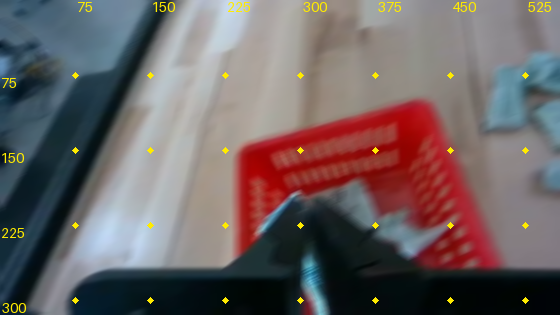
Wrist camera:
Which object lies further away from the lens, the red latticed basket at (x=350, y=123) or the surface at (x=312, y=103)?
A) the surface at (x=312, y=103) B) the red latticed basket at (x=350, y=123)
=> A
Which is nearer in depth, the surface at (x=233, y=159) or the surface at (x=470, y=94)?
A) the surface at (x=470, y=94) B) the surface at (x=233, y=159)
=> A
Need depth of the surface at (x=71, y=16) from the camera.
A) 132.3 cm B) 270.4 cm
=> B
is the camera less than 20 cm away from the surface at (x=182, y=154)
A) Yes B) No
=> B
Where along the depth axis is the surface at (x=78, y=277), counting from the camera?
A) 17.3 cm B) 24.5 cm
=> B
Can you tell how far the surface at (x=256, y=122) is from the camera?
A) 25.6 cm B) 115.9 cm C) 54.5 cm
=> A
